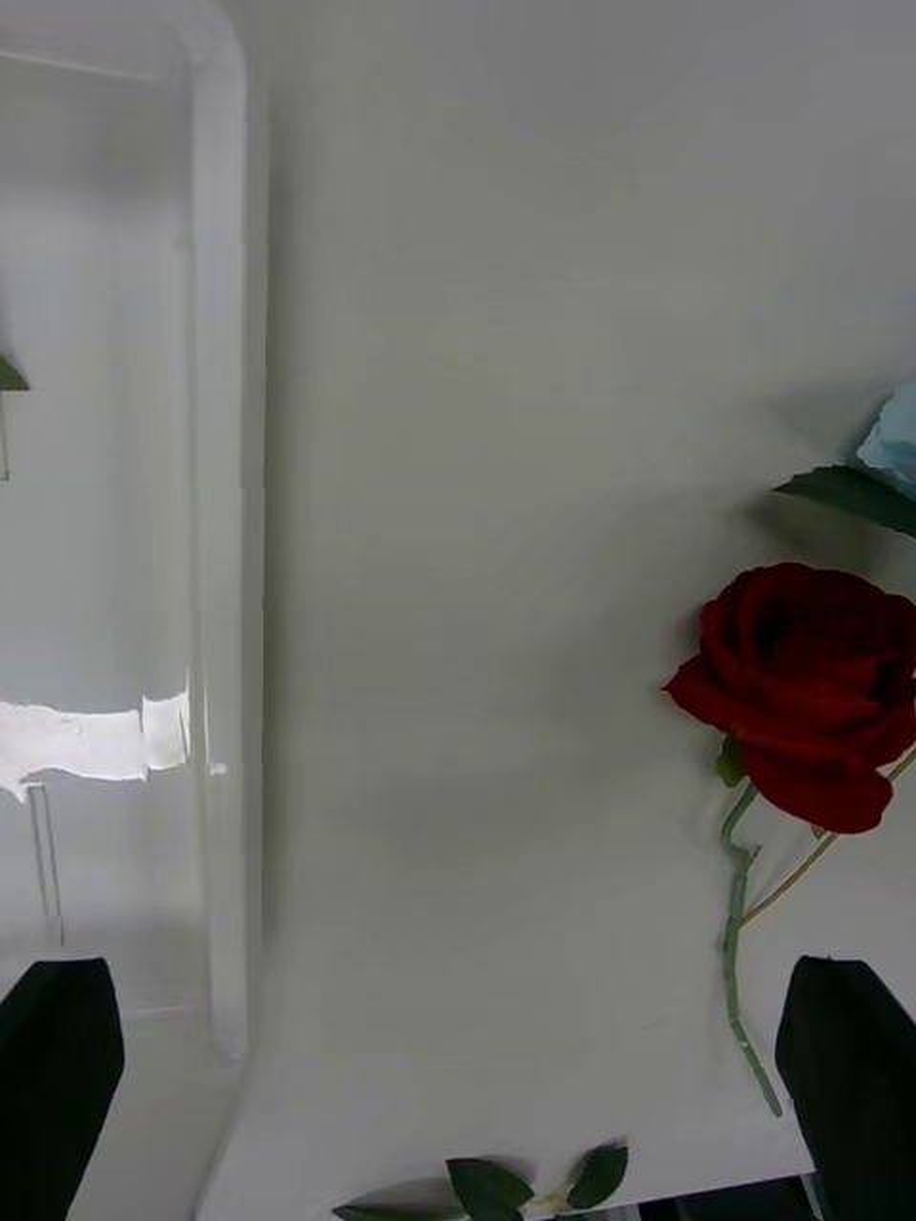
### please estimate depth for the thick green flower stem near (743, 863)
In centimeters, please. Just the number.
34.3

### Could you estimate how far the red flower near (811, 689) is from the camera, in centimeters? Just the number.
23.8

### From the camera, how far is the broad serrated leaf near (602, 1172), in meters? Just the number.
0.405

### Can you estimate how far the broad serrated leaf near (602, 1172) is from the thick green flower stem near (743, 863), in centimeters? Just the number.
20.8

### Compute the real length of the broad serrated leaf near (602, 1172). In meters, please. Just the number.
0.037

